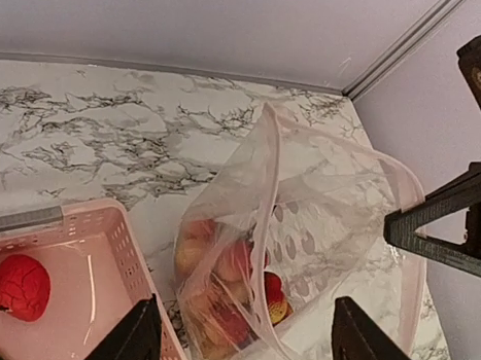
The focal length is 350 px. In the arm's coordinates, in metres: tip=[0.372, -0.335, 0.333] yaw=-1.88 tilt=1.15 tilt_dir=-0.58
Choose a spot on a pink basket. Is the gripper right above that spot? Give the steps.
Pink basket: pixel (83, 242)
Going straight down, the gripper lands at: (101, 338)
Error right in the picture ~ -0.035 m
Error up in the picture ~ 0.109 m
Picture right, in the arm's axes = (cos(yaw), sin(yaw)) = (cos(-1.88), sin(-1.88)) = (-0.304, -0.953)
Picture up, in the arm's axes = (-sin(yaw), cos(yaw)) = (0.953, -0.304)
Move = error right * picture right + error up * picture up = -0.035 * (-0.304, -0.953) + 0.109 * (0.953, -0.304) = (0.115, 0.000) m
Goal = tip + move = (0.372, -0.335) + (0.115, 0.000) = (0.487, -0.335) m
Distance to move = sqrt(0.115**2 + 0.000**2) = 0.115 m
Lined up (within 0.02 m)? 0.115 >= 0.02, so no
